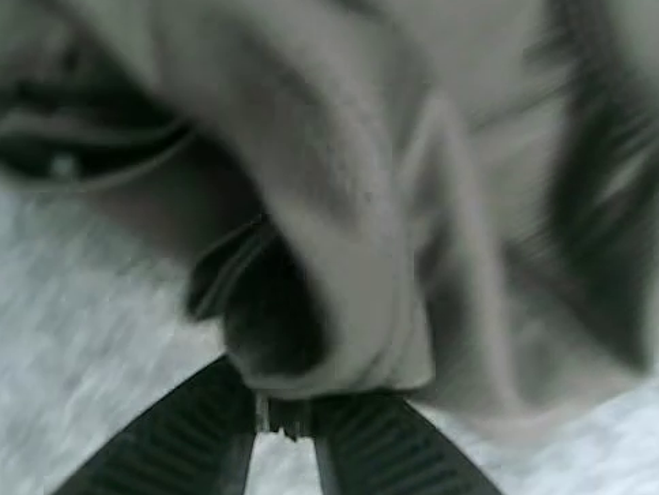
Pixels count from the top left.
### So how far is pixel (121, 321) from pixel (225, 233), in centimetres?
3 cm

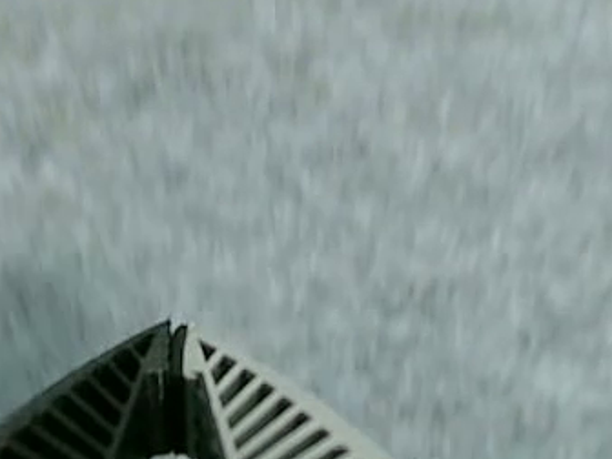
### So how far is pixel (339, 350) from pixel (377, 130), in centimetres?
5 cm

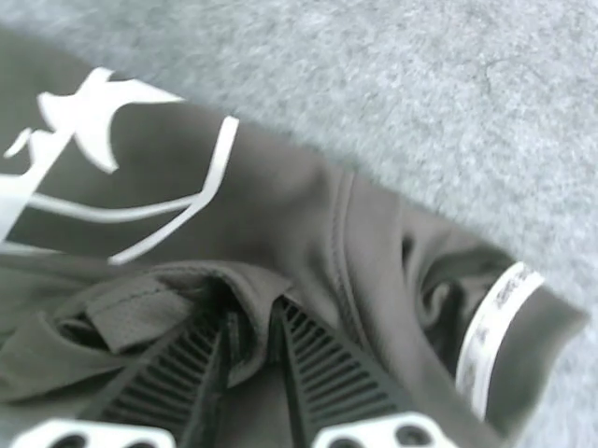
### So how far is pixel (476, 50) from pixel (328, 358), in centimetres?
16 cm

